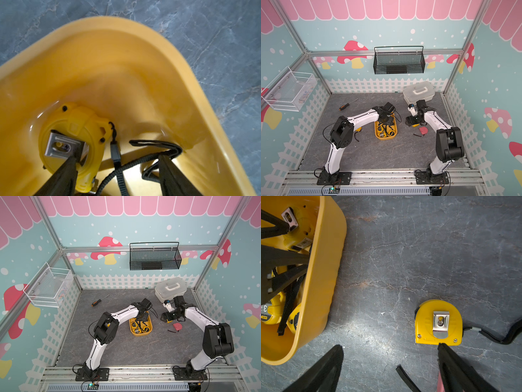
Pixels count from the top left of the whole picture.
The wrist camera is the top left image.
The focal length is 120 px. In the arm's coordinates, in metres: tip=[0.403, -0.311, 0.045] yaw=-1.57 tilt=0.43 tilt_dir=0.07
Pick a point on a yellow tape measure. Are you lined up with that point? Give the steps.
Yellow tape measure: at (76, 126)
Spot straight below the gripper: (116, 148)
Error right in the image ~ -0.034 m
Error up in the image ~ 0.026 m
Image right, in the arm's axes = (cos(yaw), sin(yaw)) = (cos(-1.57), sin(-1.57)) = (0.001, -1.000)
Image up, in the arm's axes = (-sin(yaw), cos(yaw)) = (1.000, 0.001)
Move = error right * image right + error up * image up = -0.034 * (0.001, -1.000) + 0.026 * (1.000, 0.001) = (0.026, 0.034) m
New position = tip + move = (0.403, -0.311) + (0.026, 0.034) = (0.429, -0.277) m
Length of the move = sqrt(0.026**2 + 0.034**2) = 0.043 m
Lined up (within 0.02 m)? 0.043 >= 0.02, so no
